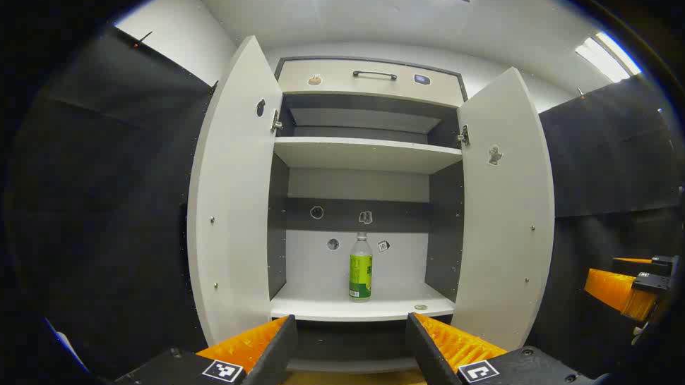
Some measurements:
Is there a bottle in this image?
Yes
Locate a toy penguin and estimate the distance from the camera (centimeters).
Can't see any toy penguin
